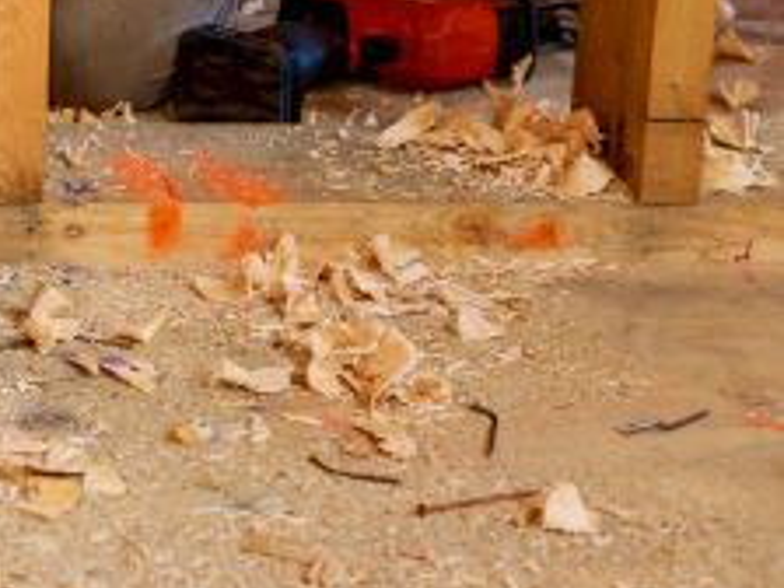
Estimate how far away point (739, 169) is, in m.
3.405
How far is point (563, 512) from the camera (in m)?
2.745
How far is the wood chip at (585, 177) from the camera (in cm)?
334.9
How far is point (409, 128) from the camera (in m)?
3.490
